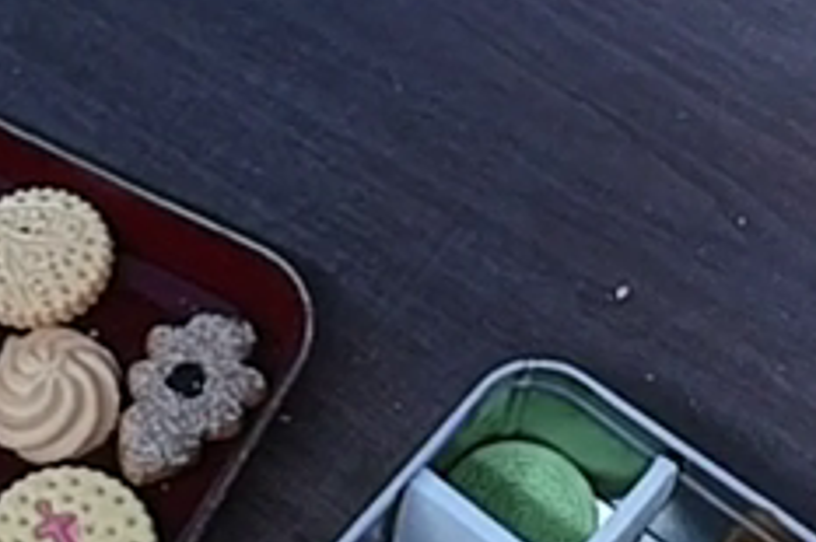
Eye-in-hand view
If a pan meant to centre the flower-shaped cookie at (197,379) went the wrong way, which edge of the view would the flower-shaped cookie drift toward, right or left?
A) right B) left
B
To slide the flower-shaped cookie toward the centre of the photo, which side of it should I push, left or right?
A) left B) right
A
